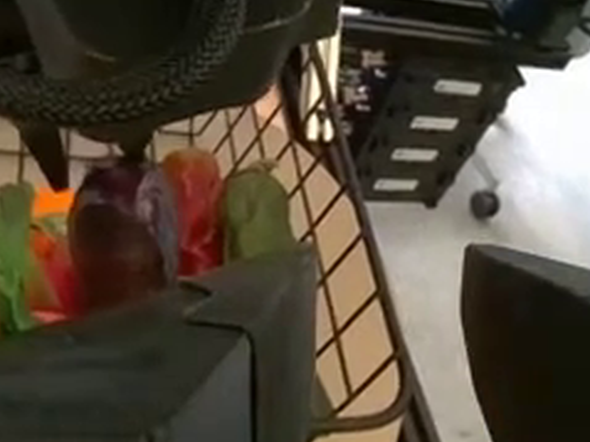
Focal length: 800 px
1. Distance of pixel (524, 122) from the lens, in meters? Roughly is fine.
About 1.90 meters
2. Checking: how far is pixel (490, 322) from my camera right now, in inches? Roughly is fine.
About 4 inches
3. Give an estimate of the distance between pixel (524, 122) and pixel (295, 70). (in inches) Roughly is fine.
About 57 inches
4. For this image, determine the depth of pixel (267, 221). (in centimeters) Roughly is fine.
About 38 centimeters
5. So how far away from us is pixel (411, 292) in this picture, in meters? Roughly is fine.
About 1.45 meters
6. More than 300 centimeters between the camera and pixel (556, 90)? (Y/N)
N
